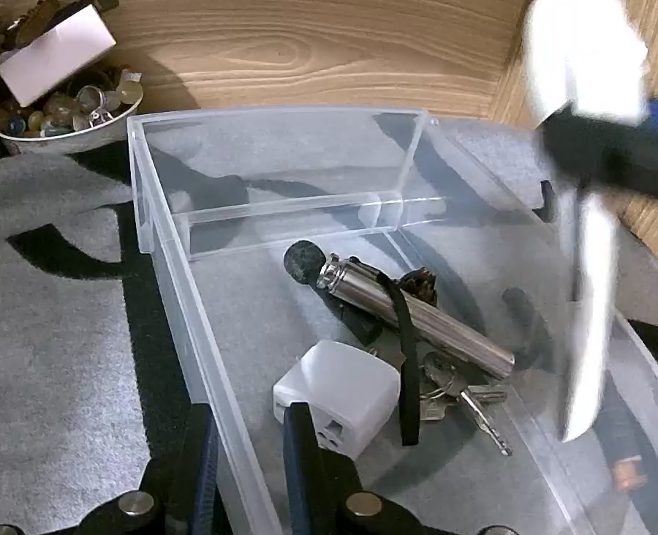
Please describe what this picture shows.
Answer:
A clear plastic bin holding a white adapter, a silver cylinder and some keys rests on a grey and black cloth, with dark gripper parts in the foreground and a bowl of small round objects at the upper left.
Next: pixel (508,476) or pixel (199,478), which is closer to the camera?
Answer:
It's pixel (199,478).
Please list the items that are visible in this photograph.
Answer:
The photograph shows a clear bin, a white adapter, a silver cylinder, keys, a black strap, a bowl of bead-like objects, a grey and black cloth, and parts of a gripper.
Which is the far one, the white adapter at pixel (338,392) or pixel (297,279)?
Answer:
Pixel (297,279) is further.
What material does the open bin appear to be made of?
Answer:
Clear plastic
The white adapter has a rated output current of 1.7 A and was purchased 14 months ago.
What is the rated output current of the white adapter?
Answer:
The rated output current of the white adapter is 1.7 A.
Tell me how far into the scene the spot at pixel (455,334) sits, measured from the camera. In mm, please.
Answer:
196 mm or so.
